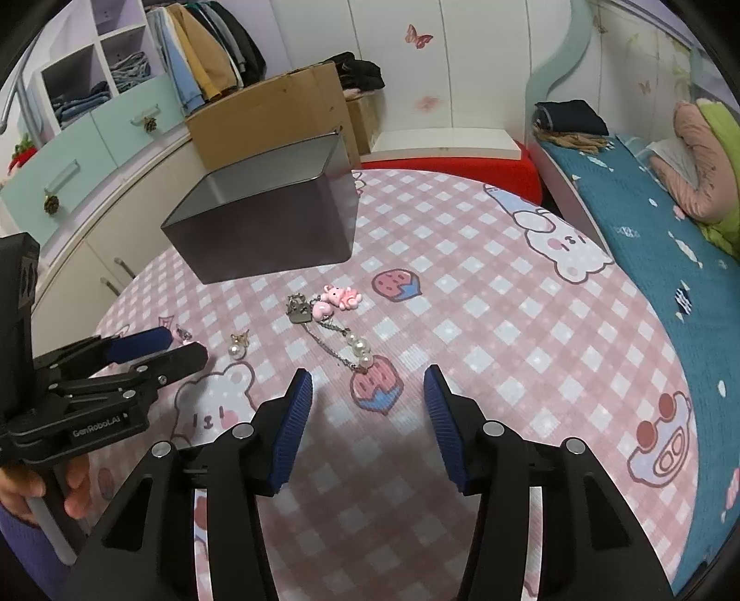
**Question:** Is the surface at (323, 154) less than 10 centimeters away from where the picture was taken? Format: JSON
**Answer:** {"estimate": false}

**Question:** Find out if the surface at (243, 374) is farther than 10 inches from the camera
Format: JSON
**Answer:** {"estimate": false}

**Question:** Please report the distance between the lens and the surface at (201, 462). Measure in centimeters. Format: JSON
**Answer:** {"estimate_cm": 6.5}

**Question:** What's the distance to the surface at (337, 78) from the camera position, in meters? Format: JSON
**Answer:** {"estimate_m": 0.767}

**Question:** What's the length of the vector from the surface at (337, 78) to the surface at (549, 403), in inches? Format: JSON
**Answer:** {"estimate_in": 43.0}

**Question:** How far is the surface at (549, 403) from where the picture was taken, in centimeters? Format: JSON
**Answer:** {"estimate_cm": 11.4}

